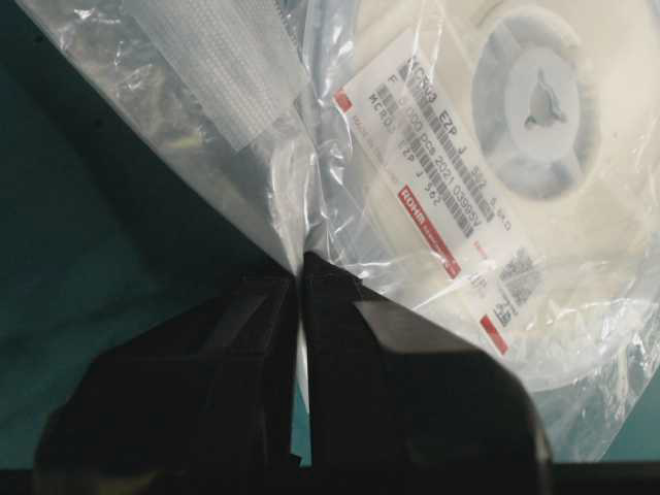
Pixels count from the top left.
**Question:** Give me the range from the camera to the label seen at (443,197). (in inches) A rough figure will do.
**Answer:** 7

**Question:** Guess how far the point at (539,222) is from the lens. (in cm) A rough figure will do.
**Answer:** 20

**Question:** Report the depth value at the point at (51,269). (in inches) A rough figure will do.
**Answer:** 5

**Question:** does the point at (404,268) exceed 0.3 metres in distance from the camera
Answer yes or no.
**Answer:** no

